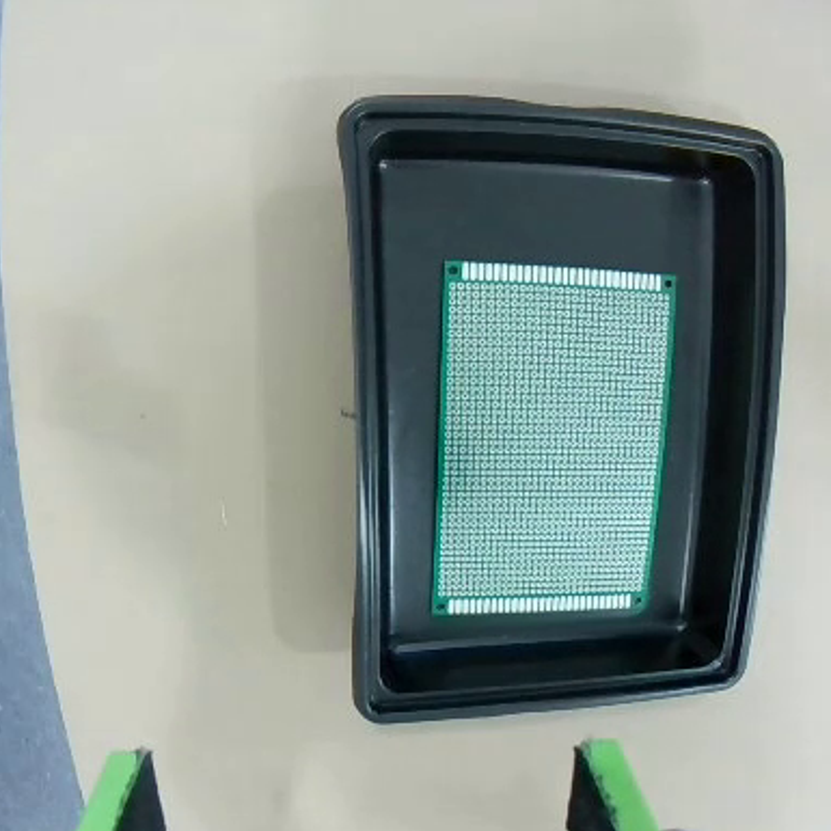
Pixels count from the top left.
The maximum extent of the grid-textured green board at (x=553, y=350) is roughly 11.9 centimeters.
